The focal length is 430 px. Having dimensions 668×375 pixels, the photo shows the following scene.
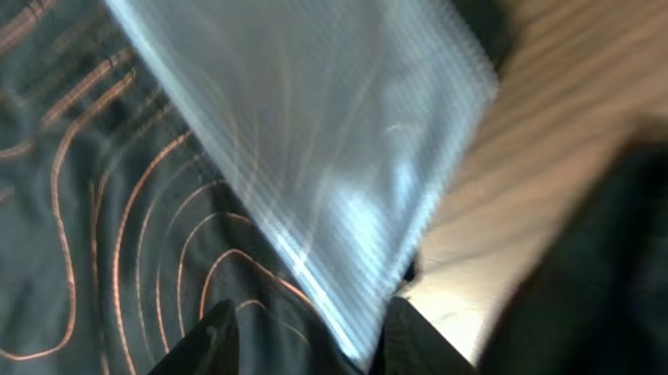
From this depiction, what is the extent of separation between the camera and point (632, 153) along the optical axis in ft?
0.452

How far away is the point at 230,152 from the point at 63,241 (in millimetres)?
72

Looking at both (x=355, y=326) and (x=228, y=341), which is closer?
(x=228, y=341)

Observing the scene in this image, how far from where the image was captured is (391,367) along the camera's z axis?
0.089 meters

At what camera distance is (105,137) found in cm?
14.0

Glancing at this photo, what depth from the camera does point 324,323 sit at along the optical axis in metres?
0.156

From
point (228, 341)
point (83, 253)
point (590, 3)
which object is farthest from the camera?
point (83, 253)

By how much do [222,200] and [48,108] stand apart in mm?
66

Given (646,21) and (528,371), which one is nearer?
(646,21)

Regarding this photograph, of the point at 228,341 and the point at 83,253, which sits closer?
the point at 228,341

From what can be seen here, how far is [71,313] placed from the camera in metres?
0.158

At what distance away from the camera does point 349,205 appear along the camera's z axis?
0.143m

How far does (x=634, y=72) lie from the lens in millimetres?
132

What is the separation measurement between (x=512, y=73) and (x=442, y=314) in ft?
0.274

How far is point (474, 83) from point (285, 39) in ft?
0.195

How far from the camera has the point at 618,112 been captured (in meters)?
0.135

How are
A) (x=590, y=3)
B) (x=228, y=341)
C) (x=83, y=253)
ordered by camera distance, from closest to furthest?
(x=228, y=341)
(x=590, y=3)
(x=83, y=253)

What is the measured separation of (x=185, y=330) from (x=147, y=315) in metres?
0.015

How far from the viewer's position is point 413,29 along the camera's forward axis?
12.9 centimetres

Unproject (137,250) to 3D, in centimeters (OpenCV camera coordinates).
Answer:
(-7.0, 2.3, 15.1)

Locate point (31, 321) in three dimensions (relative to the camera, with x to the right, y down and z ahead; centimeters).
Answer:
(-11.6, 5.1, 15.9)

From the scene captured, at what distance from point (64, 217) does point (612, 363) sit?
0.633 ft

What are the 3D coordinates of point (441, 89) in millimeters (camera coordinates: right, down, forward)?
(33, -30, 134)
